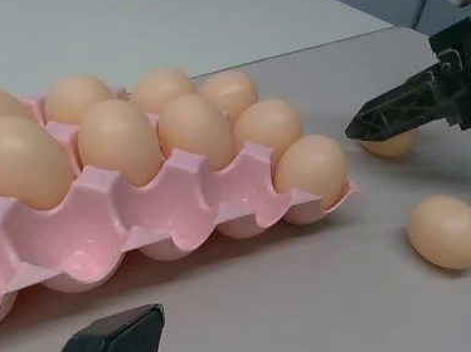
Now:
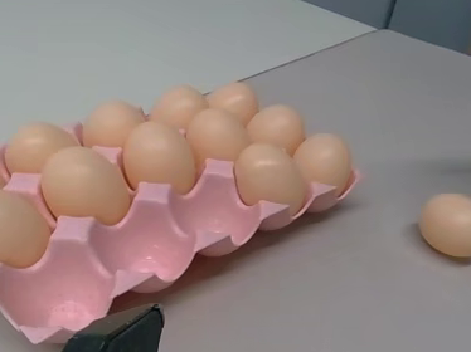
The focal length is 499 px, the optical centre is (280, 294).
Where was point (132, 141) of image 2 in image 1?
[88, 119]
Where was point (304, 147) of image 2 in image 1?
[294, 148]
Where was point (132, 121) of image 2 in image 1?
[97, 98]
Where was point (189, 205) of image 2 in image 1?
[142, 198]
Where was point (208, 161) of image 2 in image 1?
[174, 152]
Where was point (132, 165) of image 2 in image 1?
[85, 146]
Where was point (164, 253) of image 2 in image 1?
[100, 249]
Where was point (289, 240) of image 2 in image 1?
[258, 251]
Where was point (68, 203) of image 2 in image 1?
out of view
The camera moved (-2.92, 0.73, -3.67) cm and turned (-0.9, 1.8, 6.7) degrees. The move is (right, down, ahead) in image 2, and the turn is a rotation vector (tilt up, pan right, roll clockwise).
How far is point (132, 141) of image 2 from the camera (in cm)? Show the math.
In image 1: (88, 119)
Lens distortion: small
Corrected for the turn = (88, 119) rotated by (0.9, -1.8, -6.7) degrees = (49, 133)
Shift in x = 49 - 132 = -83 px
Pixels from centre = 49 - 280 = -231 px
Depth = (focal length · move right - pixels from centre · move ahead) / shift = (499 · (-2.92) - (-231) · (-3.67)) / (-83) = (-1457.08 - 847.77) / (-83) = -2304.85 / (-83) = 27.8 cm
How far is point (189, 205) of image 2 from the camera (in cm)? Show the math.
In image 1: (142, 198)
Lens distortion: small
Corrected for the turn = (142, 198) rotated by (0.9, -1.8, -6.7) degrees = (114, 207)
Shift in x = 114 - 189 = -75 px
Pixels from centre = 114 - 280 = -166 px
Depth = (focal length · move right - pixels from centre · move ahead) / shift = (499 · (-2.92) - (-166) · (-3.67)) / (-75) = (-1457.08 - 609.22) / (-75) = -2066.3 / (-75) = 27.6 cm
